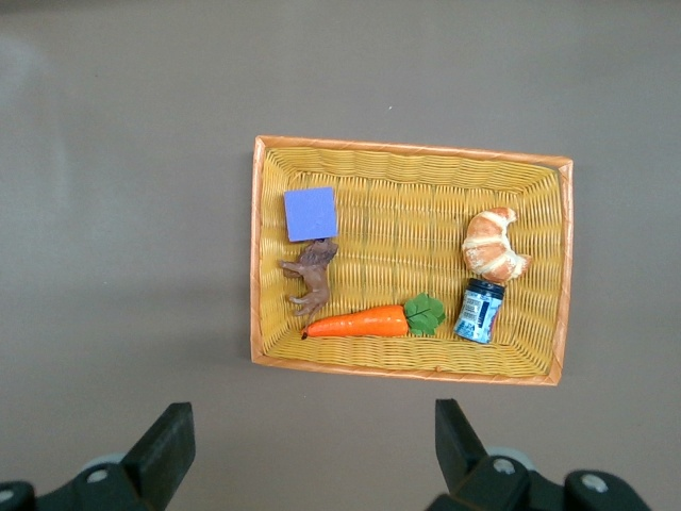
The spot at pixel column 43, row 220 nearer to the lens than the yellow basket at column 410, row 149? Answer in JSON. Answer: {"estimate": false}
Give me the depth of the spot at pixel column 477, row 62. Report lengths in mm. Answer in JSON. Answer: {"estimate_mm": 556}
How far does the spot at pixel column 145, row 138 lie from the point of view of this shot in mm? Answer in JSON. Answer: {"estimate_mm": 561}
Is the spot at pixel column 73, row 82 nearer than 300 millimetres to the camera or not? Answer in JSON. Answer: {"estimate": false}
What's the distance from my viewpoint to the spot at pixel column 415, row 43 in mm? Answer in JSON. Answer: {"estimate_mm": 555}
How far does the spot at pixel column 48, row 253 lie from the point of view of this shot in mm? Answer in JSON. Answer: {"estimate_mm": 568}
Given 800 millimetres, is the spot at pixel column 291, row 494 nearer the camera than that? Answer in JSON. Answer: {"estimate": true}
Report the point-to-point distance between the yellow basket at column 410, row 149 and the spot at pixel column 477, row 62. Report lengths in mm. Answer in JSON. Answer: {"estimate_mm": 183}
